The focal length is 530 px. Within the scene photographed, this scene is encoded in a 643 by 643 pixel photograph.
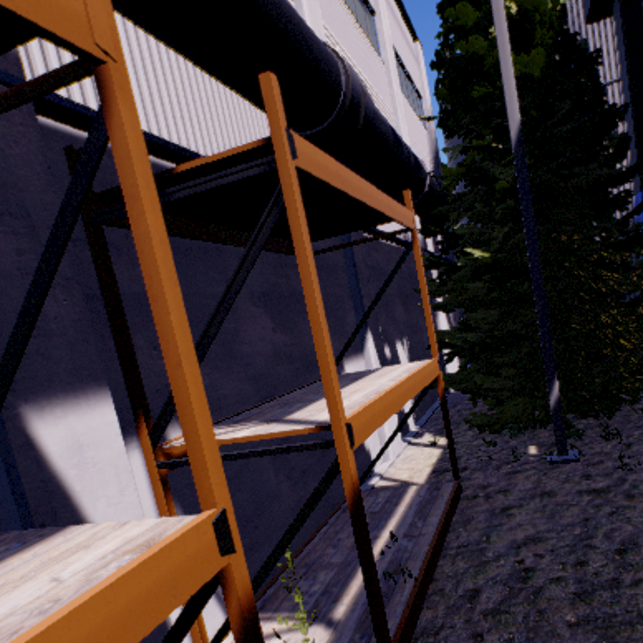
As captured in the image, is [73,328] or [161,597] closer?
[161,597]

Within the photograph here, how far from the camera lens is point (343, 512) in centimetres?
778

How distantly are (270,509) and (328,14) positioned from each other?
11504 mm

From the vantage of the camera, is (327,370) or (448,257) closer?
(327,370)

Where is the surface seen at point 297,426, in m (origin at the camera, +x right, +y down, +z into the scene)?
(-0.19, 0.90, 4.38)

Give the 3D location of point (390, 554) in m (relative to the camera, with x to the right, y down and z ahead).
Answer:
(0.82, 2.81, 5.97)

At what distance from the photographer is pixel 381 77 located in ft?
58.5

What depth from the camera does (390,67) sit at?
18.5 meters

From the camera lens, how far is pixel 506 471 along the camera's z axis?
8.70 m

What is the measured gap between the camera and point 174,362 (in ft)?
8.02

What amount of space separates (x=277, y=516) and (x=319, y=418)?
2614mm

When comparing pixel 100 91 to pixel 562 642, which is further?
pixel 562 642

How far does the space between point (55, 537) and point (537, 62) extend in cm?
1098

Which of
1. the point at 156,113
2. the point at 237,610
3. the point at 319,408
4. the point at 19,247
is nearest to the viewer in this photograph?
the point at 237,610

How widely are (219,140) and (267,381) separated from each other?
10.2ft

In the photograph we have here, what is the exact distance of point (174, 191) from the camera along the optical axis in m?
4.45

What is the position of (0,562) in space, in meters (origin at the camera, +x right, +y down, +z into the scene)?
(-1.41, 1.08, 2.37)

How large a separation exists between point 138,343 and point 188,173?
5.18 ft

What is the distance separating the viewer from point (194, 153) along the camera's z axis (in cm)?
617

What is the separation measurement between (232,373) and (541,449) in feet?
20.9

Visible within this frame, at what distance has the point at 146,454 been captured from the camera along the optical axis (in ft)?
15.4

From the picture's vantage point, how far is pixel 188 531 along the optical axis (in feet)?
7.22

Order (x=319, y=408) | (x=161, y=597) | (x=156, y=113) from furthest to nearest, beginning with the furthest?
(x=156, y=113), (x=319, y=408), (x=161, y=597)
